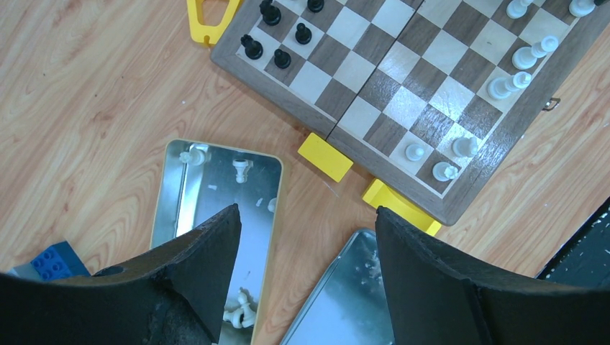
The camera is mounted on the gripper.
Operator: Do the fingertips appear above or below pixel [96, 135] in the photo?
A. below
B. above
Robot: A. below
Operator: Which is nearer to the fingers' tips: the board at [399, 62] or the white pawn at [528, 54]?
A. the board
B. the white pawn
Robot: A. the board
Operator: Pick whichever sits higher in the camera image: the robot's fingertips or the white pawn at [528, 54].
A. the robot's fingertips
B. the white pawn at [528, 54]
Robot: B. the white pawn at [528, 54]
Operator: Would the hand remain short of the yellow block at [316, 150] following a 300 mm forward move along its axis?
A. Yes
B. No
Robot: B. No
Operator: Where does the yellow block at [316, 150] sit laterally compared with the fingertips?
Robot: 7 mm to the right
